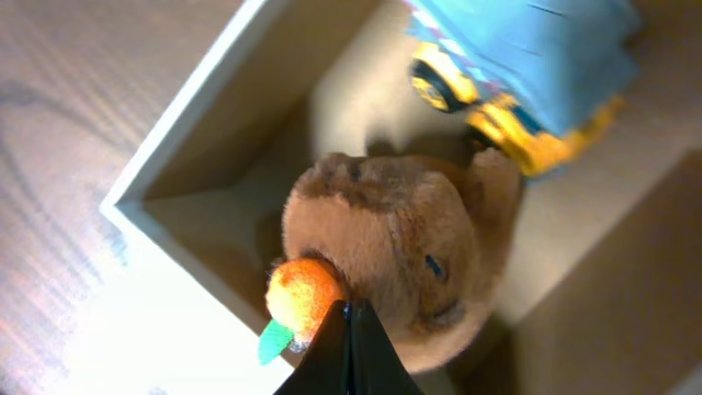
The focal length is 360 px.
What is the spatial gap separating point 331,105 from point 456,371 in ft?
0.574

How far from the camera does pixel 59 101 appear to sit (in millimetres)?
226

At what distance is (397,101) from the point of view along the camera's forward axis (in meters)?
0.204

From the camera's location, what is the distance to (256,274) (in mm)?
161

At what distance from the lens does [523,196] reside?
20.0 cm

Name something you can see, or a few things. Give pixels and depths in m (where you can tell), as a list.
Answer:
- orange tuft [302,288]
- yellow toy truck [527,76]: 0.124 m
- brown plush [406,252]

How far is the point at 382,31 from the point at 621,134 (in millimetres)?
143

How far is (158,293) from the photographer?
0.758 ft

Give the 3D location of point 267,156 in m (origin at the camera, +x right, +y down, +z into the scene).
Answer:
(-0.048, -0.024, 0.214)

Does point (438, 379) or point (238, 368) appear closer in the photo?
point (438, 379)

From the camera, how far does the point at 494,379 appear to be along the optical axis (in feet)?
0.631

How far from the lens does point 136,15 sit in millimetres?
216

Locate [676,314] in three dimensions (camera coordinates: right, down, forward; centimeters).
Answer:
(12.2, 4.4, 13.1)

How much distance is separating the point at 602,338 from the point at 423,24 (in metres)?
0.153

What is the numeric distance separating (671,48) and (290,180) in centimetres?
21.9

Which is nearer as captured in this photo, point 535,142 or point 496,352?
point 535,142

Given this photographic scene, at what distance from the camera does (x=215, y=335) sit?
0.229m

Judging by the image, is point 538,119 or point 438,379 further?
point 438,379
